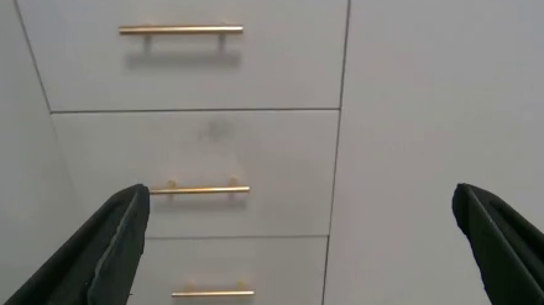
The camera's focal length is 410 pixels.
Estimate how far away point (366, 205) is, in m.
0.670
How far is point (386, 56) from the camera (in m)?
0.532
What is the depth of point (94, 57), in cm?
52.2
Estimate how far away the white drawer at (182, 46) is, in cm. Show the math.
Physical size ≈ 39.7 cm
Edge pixels: (32, 46), (343, 46)
Apparent size = 343 − 32 = 311 px
Depth = focal length × physical size / apparent size = 410 × 39.7 / 311 = 52.3 cm
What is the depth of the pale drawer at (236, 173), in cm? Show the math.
Physical size ≈ 40.4 cm
Edge pixels: (71, 176), (332, 172)
Apparent size = √((332 − 71)² + (176 − 172)²) = 261 px
Depth = focal length × physical size / apparent size = 410 × 40.4 / 261 = 63.5 cm
